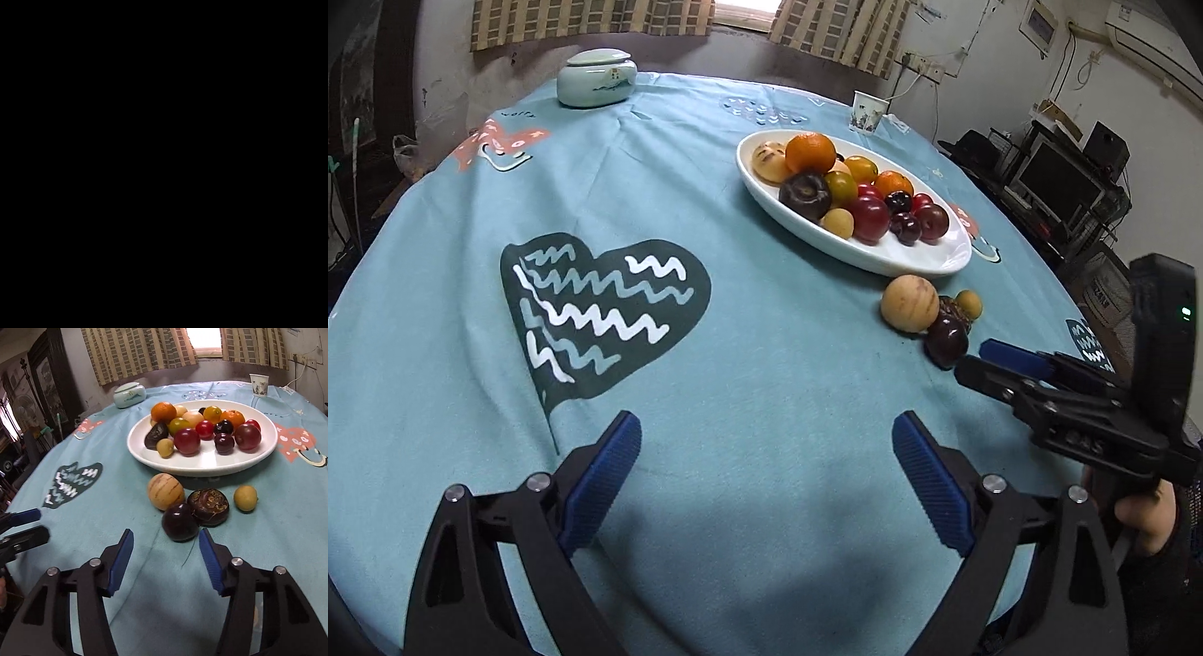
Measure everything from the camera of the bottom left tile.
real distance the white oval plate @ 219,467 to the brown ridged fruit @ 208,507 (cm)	4.5
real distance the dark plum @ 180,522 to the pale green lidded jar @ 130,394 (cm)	55.5
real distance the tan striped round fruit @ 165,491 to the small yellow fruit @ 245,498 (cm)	8.0
